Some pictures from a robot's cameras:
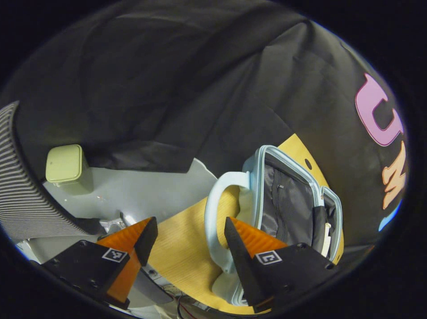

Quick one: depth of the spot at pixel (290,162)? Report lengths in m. 0.287 metres
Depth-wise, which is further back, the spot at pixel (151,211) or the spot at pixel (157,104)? the spot at pixel (151,211)
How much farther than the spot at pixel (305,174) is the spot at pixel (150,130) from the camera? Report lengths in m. 0.305 metres
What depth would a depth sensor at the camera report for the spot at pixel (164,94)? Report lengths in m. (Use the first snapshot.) 0.449 metres
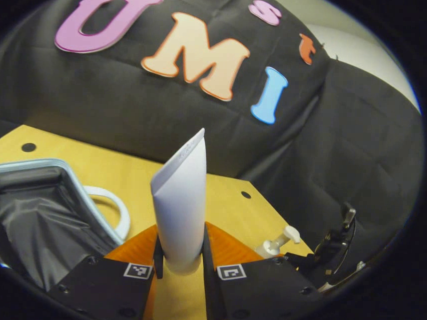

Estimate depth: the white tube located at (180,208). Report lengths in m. 0.074 metres
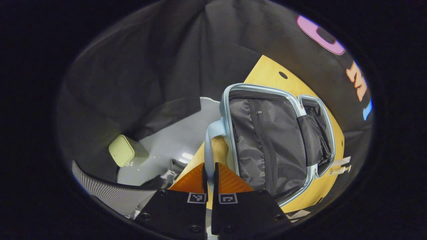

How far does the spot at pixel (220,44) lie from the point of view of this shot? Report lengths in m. 0.472 metres
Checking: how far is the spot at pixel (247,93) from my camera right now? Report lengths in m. 0.229 metres
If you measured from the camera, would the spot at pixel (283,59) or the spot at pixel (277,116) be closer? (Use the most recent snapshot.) the spot at pixel (277,116)
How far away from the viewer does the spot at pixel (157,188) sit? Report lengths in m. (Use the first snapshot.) 0.840 metres
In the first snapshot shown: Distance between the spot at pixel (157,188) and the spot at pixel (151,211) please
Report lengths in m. 0.176 metres
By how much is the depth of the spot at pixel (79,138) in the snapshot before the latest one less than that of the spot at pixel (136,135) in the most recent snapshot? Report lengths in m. 0.266 metres
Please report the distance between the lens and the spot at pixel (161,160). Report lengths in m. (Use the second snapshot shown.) 0.584 metres
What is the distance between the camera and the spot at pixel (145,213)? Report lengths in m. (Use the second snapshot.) 0.310 metres
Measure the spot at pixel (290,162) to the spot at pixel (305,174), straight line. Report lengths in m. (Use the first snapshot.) 0.073 metres
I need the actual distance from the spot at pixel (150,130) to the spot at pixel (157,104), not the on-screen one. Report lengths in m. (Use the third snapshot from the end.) 0.177 metres
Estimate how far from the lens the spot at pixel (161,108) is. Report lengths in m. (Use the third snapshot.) 0.693 metres
